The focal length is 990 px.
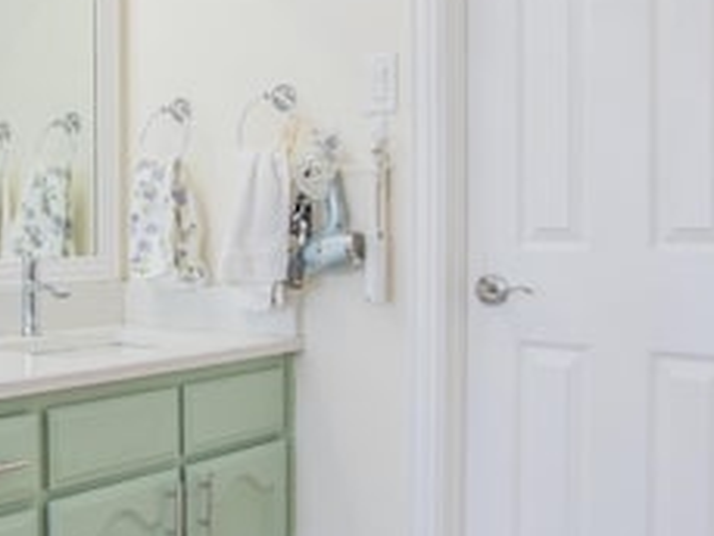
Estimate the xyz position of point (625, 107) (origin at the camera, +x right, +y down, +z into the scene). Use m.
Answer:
(0.47, -0.30, 1.95)

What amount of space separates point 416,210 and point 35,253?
896 mm

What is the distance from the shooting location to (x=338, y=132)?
2158 mm

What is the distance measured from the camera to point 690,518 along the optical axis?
1944 mm

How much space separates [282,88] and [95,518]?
102 centimetres

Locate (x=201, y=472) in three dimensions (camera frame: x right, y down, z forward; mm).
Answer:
(-320, 410, 1994)

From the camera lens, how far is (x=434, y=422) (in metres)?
2.08

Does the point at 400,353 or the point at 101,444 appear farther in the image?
the point at 400,353

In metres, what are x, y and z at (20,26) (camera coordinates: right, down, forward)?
(-0.81, -0.59, 2.27)

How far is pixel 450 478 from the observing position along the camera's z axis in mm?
2114

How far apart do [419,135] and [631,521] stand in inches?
32.3

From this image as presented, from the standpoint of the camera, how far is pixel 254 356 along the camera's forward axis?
7.00 feet

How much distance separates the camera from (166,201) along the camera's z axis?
2295mm

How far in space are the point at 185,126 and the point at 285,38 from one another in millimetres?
342

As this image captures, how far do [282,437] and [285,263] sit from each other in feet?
1.32

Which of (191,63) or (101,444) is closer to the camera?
(101,444)

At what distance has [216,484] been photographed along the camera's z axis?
2.04 metres

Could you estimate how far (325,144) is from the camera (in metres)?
2.15

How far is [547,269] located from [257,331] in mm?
645

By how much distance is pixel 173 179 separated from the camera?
232 cm
